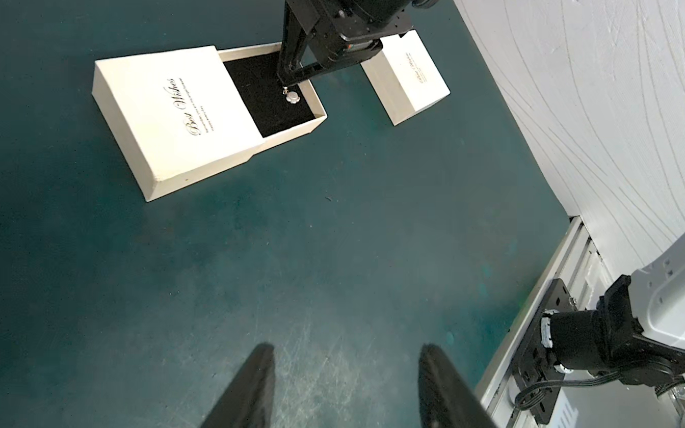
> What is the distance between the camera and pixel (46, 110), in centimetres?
That's 20.2cm.
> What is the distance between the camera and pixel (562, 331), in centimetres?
That's 42.6cm.
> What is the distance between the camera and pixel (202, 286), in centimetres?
That's 23.2cm.
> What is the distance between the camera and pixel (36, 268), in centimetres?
That's 18.6cm.
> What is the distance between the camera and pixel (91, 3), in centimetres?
That's 23.0cm.
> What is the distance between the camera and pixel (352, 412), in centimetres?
That's 27.3cm.
